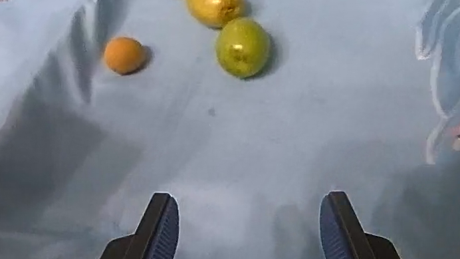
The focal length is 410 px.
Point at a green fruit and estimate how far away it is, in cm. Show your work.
Pixel: (241, 47)
Edge pixels: (222, 27), (263, 68)
Size in the image = sqrt((263 - 222)**2 + (68 - 27)**2) = 58 px
Actual size ~ 3.6 cm
Distance from the camera = focal length * actual size / size in the image = 410 * 3.6 / 58 = 25.4 cm
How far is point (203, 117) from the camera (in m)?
0.25
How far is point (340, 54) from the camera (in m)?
0.26
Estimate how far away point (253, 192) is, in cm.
21.0
